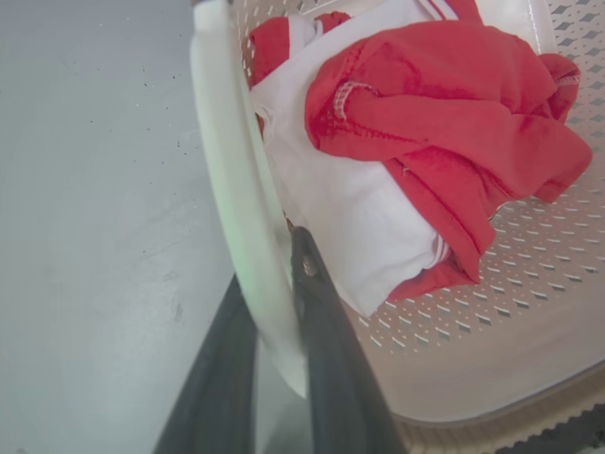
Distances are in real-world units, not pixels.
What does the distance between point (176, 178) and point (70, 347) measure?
7.69 inches

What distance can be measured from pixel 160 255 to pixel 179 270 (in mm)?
23

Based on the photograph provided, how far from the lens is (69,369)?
11.56 inches

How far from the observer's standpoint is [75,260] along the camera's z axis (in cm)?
27.4

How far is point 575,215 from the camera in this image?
9.75 inches

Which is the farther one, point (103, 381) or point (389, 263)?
point (103, 381)

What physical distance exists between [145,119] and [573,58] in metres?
0.373

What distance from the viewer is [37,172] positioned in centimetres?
25.9

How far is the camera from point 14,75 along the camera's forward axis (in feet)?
0.787

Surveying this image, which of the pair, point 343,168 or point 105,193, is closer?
point 343,168

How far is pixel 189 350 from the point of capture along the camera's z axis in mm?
311

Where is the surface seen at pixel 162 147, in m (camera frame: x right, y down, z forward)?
(-0.127, -0.072, 0.272)

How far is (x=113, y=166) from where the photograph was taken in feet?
0.884

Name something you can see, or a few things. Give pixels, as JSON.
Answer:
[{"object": "white side handle", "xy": [227, 157]}]

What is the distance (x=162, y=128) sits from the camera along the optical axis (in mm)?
269

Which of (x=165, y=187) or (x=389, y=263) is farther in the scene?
(x=165, y=187)

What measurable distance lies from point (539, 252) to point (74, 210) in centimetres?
39.2

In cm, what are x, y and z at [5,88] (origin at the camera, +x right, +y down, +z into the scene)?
(-25.4, -11.9, 24.0)
